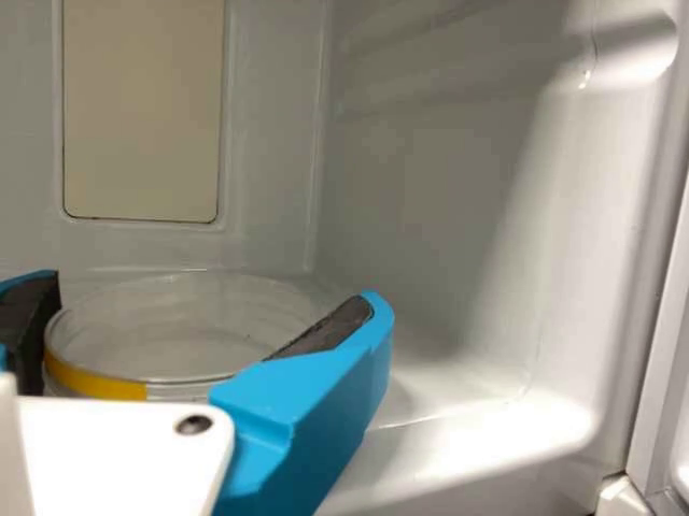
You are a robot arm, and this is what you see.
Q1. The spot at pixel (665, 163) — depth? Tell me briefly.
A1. The spot at pixel (665, 163) is at a depth of 14.9 cm.

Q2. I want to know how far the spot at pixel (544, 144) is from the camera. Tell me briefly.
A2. The spot at pixel (544, 144) lies at roughly 18.4 cm from the camera.

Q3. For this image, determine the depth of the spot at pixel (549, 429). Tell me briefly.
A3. The distance from the camera to the spot at pixel (549, 429) is 16.8 cm.

